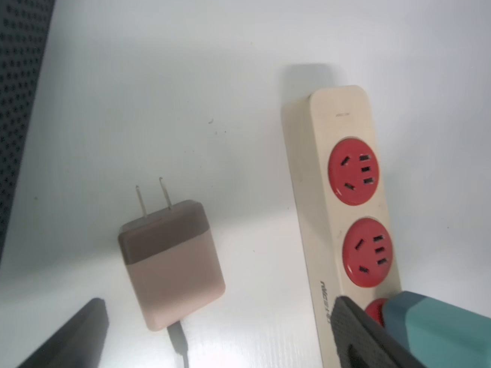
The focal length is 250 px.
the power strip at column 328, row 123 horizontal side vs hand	right
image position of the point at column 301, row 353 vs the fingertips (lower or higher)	lower
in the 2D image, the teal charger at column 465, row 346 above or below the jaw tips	below
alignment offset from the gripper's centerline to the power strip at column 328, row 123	right by 6.3 centimeters and up by 4.2 centimeters
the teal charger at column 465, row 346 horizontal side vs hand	right
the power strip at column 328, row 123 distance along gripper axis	7.7 centimeters
